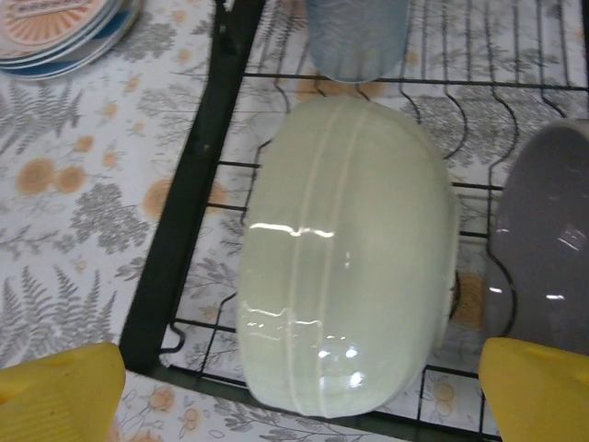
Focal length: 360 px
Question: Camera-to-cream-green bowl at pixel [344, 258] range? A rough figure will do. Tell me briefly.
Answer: The depth is 11 cm.

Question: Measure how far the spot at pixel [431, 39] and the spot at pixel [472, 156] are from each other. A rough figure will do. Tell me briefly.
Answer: I'd say 13 cm.

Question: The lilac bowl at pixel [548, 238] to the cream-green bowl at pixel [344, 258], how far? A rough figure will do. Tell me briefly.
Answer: About 16 cm apart.

